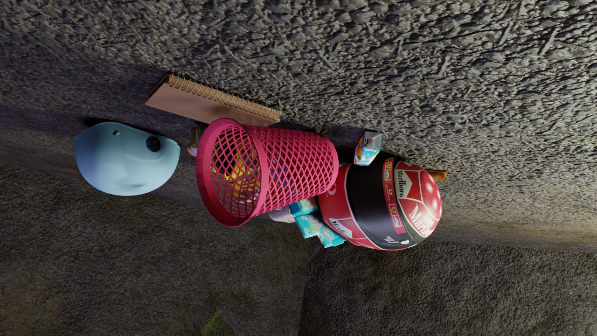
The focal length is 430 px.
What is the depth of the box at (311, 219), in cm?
99.0
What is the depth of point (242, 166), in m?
0.909
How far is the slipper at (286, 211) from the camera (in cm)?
122.8
